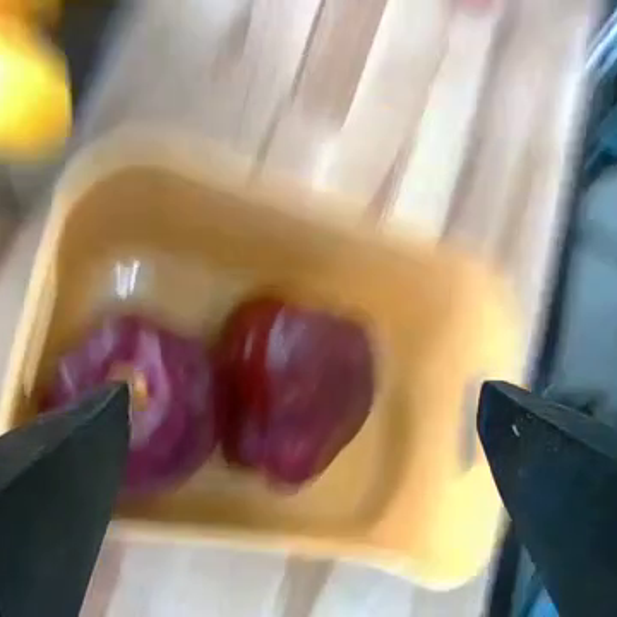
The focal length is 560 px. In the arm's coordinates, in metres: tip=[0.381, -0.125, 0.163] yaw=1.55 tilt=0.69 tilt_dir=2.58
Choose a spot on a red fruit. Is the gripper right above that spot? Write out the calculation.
Red fruit: pixel (293, 352)
Going straight down, the gripper lands at: (186, 424)
Offset right in the image ≈ 0.048 m
Offset up in the image ≈ 0.029 m
Image right, in the arm's axes = (cos(yaw), sin(yaw)) = (cos(1.55), sin(1.55)) = (0.021, 1.000)
Image up, in the arm's axes = (-sin(yaw), cos(yaw)) = (-1.000, 0.021)
Move = offset right × image right + offset up × image up = 0.048 × (0.021, 1.000) + 0.029 × (-1.000, 0.021) = (-0.028, 0.049) m
Target = tip + move = (0.381, -0.125) + (-0.028, 0.049) = (0.353, -0.076) m
Distance to move = √((-0.028)² + 0.049²) = 0.056 m
Lined up (within 0.02 m)? 0.056 ≥ 0.02, so no
